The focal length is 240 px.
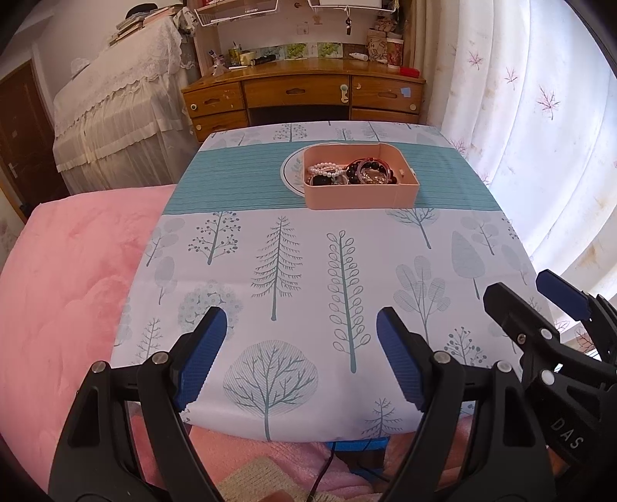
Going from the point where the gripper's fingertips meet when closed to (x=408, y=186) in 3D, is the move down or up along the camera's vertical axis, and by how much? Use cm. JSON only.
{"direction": "up", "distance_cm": 11.9}

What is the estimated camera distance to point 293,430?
0.18 meters

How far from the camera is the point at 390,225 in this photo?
34.1cm

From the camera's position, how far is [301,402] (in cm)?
20.2

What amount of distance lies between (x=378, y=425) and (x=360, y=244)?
23.2 centimetres

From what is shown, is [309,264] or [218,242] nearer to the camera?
[309,264]

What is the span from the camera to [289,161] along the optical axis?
0.47 m

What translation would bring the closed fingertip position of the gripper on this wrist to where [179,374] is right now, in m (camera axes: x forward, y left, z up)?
(-0.066, 0.042, -0.011)

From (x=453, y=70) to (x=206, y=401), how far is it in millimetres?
1053

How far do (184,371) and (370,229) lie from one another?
1.028 ft

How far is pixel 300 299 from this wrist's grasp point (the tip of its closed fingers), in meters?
0.15

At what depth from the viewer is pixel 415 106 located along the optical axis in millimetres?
881

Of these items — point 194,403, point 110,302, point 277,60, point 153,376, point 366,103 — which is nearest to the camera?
point 153,376

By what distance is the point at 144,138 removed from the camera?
3.365 feet

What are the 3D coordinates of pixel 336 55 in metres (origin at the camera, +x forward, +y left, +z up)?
(1.139, -0.213, 1.173)

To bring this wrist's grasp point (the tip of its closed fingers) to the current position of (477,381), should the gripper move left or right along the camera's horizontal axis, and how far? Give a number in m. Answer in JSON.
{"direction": "right", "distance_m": 0.064}

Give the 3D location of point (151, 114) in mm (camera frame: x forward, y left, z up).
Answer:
(931, 795, 675)

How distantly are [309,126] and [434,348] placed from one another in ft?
1.86

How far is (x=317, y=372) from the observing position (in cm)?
22.3

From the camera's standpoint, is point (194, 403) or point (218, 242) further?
point (218, 242)

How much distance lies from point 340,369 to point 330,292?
0.310 feet

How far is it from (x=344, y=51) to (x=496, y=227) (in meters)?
1.40

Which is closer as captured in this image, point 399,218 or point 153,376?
point 153,376

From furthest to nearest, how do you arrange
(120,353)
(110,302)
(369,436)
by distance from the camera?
(110,302) → (120,353) → (369,436)

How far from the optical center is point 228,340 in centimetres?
25.1

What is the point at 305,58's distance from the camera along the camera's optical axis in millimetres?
1145

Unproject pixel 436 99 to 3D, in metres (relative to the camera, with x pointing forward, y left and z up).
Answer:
(0.719, -0.542, 0.583)
